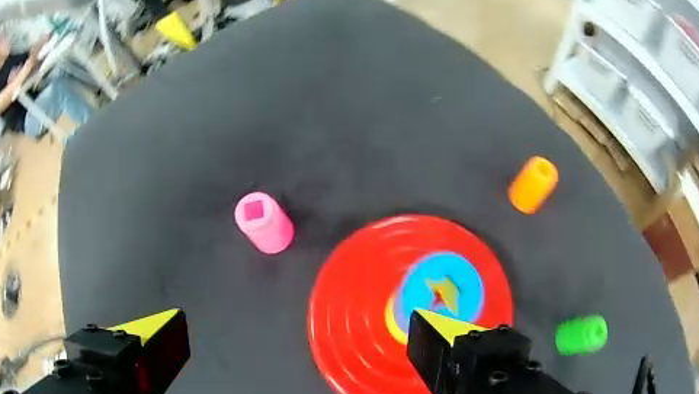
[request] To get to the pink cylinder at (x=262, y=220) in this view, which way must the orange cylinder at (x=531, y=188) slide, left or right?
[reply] Left
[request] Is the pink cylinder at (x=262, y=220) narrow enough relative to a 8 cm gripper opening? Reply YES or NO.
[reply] YES
